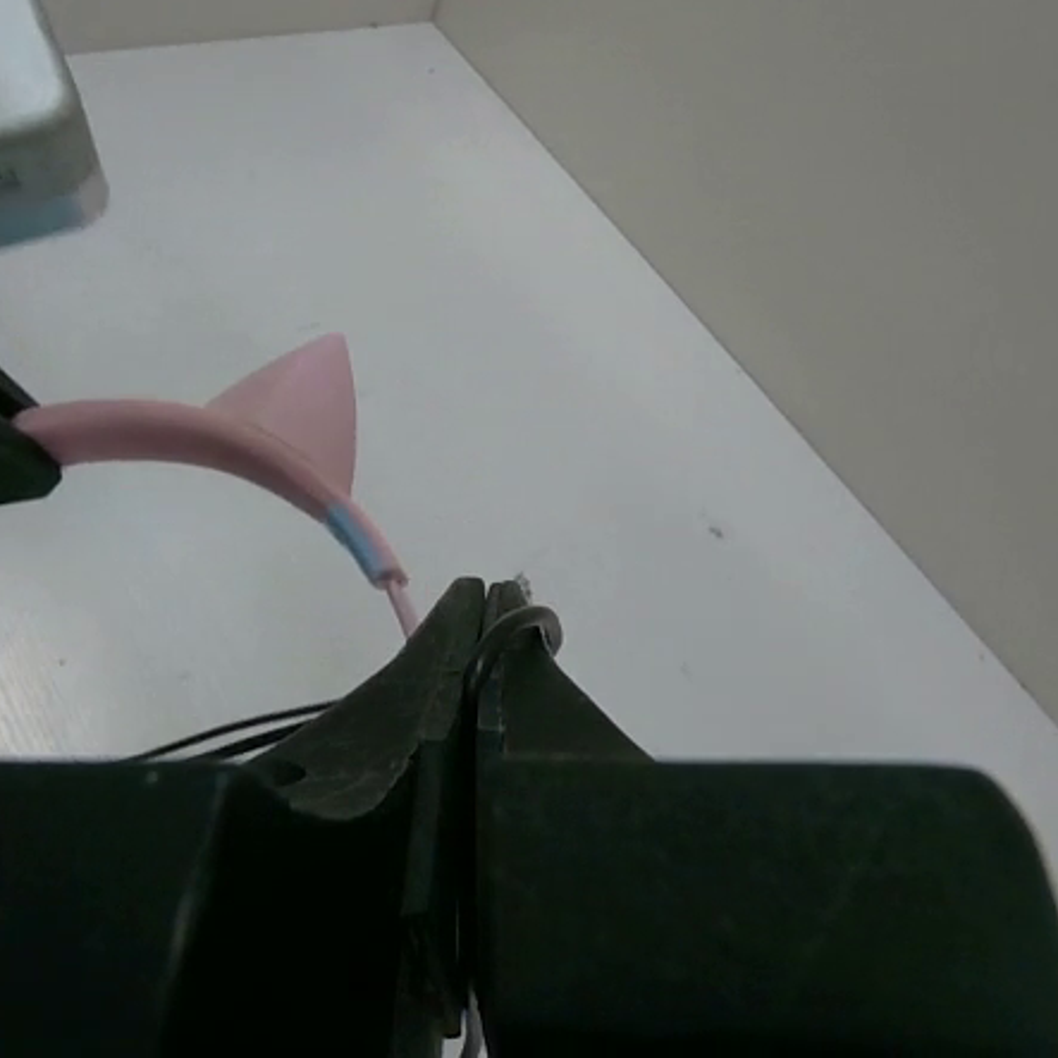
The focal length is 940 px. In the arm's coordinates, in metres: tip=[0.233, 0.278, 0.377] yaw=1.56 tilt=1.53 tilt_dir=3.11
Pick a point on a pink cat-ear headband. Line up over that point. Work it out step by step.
Pink cat-ear headband: pixel (280, 431)
Going straight down, the gripper lands at: (241, 978)
Offset right in the picture ≈ -0.035 m (measured parallel to the ground, though from here the point appears right of the landing spot)
Offset up in the picture ≈ 0.100 m
Picture right, in the arm's axes = (cos(yaw), sin(yaw)) = (cos(1.56), sin(1.56)) = (0.011, 1.000)
Picture up, in the arm's axes = (-sin(yaw), cos(yaw)) = (-1.000, 0.011)
Move = offset right × picture right + offset up × picture up = -0.035 × (0.011, 1.000) + 0.100 × (-1.000, 0.011) = (-0.100, -0.034) m
Goal = tip + move = (0.233, 0.278) + (-0.100, -0.034) = (0.133, 0.244) m
Length of the move = √((-0.100)² + (-0.034)²) = 0.106 m
Lined up before moving (within 0.02 m)? 0.106 ≥ 0.02, so no
